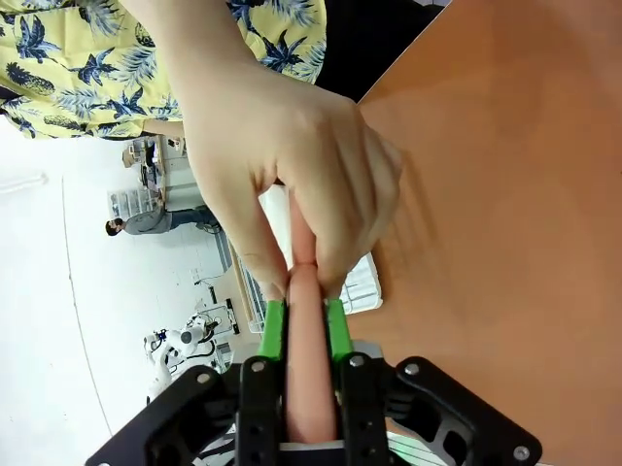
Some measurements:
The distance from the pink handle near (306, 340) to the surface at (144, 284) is 212 inches.
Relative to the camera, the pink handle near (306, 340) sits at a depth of 5 inches.
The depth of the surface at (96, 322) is 171 inches.
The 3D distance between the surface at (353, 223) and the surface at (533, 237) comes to 10 inches.
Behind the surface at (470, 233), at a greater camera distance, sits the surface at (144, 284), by 175 inches.
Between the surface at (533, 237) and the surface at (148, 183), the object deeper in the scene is the surface at (148, 183).
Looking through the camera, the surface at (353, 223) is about 7 inches away.
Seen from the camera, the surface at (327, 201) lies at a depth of 7 inches.
